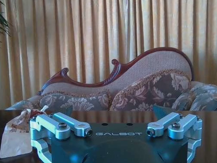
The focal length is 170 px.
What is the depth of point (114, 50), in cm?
233.0
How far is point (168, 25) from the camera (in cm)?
228.7
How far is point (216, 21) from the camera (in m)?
2.20
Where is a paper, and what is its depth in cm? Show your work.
Pixel: (16, 132)
Endpoints: (13, 156), (27, 109)
Span in pixels = √((27 − 13)² + (156 − 109)²) = 49 px
Physical span ≈ 12.8 cm
Distance from the camera = focal length × physical span / span in pixels = 170 × 12.8 / 49 = 44.4 cm
